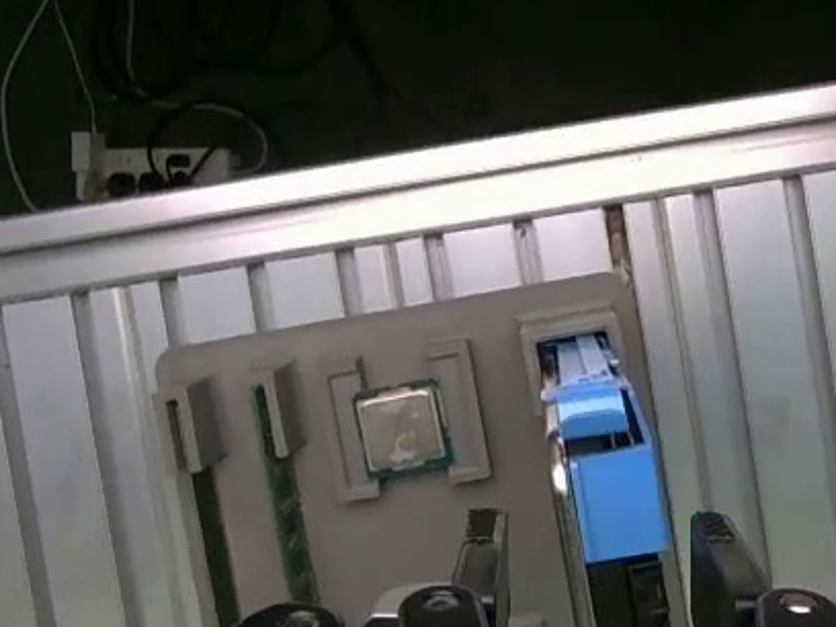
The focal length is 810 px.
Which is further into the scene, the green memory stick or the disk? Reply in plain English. The more distant is the green memory stick.
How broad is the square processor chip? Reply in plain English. Best guess: 3.6 centimeters.
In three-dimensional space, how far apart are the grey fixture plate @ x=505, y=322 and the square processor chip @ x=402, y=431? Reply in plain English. Approximately 6.2 centimeters.
